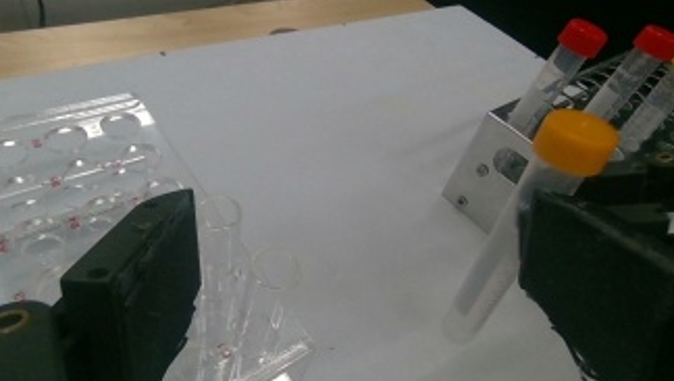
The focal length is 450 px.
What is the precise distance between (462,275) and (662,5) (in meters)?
0.81

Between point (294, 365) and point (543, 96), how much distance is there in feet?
0.70

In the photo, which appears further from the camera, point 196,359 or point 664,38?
point 664,38

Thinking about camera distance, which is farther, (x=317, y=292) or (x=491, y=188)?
(x=491, y=188)

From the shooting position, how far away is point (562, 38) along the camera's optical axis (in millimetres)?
250

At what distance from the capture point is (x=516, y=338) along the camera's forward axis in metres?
0.26

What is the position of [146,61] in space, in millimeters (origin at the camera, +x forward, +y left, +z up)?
(363, 155, 105)

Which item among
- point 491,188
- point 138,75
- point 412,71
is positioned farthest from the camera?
point 412,71

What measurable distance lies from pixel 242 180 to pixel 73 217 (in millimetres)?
137

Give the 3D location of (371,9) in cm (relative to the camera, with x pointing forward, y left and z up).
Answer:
(58.0, -4.2, 22.8)

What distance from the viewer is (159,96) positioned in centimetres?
33.4

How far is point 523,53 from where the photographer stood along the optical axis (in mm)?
538

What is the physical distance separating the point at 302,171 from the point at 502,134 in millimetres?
130

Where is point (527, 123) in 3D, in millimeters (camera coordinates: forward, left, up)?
(278, -114, 40)

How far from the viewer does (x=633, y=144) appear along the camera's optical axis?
289 millimetres

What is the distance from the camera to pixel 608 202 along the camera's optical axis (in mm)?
158

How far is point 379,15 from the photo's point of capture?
57.2 centimetres

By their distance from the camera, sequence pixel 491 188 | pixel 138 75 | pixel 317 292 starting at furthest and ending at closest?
pixel 138 75 → pixel 491 188 → pixel 317 292

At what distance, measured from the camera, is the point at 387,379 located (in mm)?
223

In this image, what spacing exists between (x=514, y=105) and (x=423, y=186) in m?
0.08

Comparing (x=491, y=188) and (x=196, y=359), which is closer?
(x=196, y=359)

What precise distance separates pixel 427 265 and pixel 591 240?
20.3 cm

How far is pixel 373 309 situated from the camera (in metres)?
0.25
